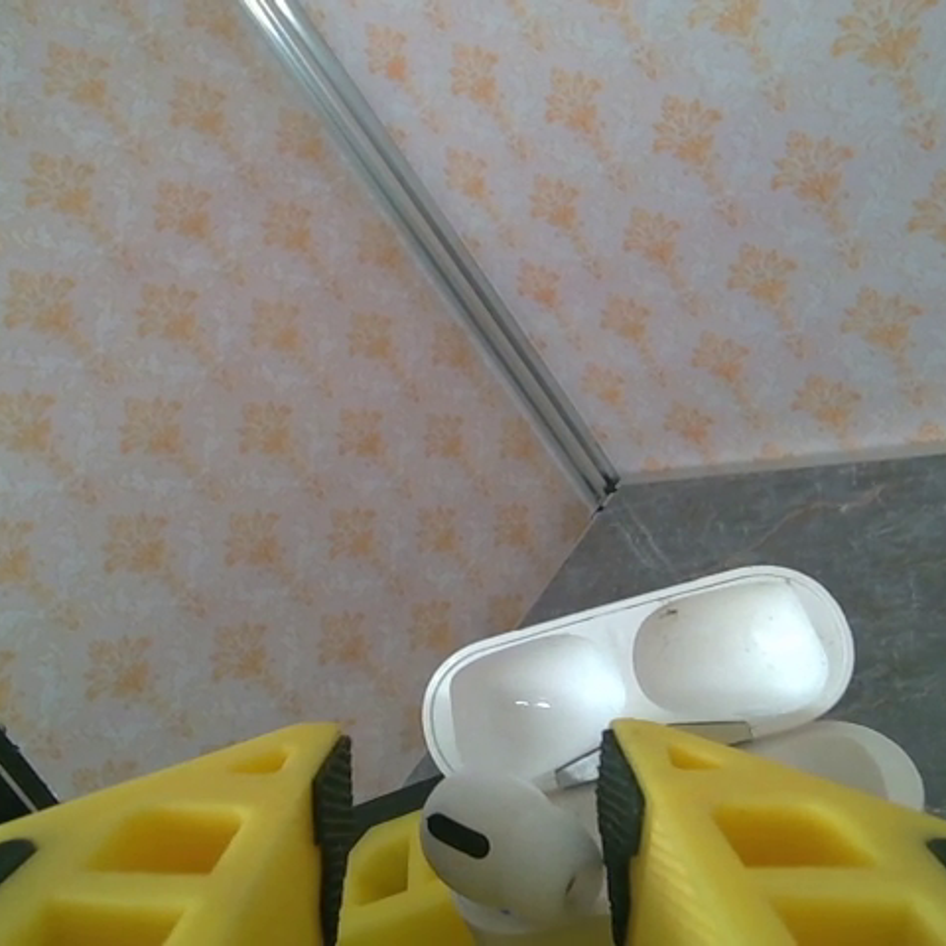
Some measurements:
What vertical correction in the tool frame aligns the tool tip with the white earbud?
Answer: Down: 8 mm
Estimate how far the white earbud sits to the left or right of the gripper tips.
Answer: Right: 3 mm
